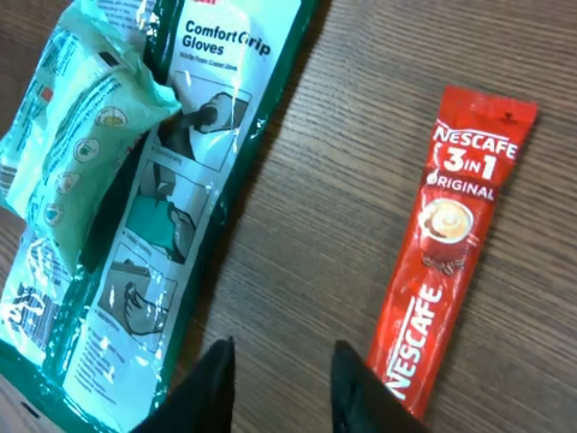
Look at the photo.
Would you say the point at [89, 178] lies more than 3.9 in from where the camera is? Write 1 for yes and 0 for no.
1

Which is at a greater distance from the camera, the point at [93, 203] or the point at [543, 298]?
point at [93, 203]

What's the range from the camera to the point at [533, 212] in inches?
5.8

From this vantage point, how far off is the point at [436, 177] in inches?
6.0

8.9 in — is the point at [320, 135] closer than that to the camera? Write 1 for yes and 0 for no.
1

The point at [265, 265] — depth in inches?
7.4

